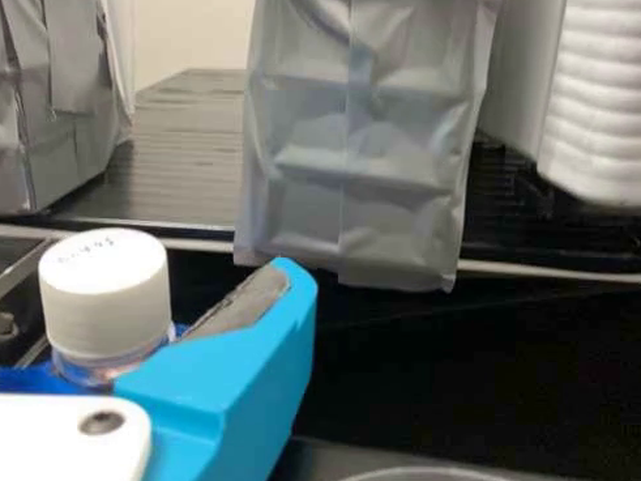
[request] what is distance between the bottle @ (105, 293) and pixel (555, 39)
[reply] Between the bottle @ (105, 293) and pixel (555, 39), the distance is 0.177 m.
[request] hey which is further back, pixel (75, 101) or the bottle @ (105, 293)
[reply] In this photo, of pixel (75, 101) and the bottle @ (105, 293), the more distant one is pixel (75, 101).
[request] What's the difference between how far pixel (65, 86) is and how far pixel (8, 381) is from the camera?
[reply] Pixel (65, 86) is farther from the camera than pixel (8, 381) by 0.108 m.
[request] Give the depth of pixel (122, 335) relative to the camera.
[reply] As far as I can tell, pixel (122, 335) is 0.169 m from the camera.
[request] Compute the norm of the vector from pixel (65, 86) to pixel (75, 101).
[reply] The distance of pixel (65, 86) from pixel (75, 101) is about 0.011 m.
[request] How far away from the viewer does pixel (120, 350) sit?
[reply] Pixel (120, 350) is at a depth of 0.171 m.
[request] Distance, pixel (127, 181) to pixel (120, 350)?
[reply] Pixel (127, 181) and pixel (120, 350) sit about 0.188 m from each other.
